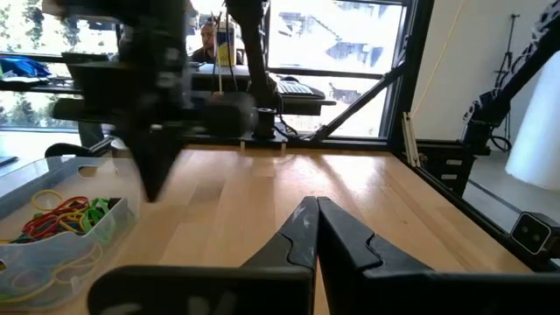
60 cm — is point (x=384, y=136) closer than that to the camera? -> no
What's the camera's distance to point (x=323, y=15)? Round it. -> approximately 229 cm
How much distance separates the camera from point (x=20, y=99)? Round it. -> approximately 278 cm
Is point (x=176, y=67) in front of point (x=261, y=58), as seen from the camera? -> yes
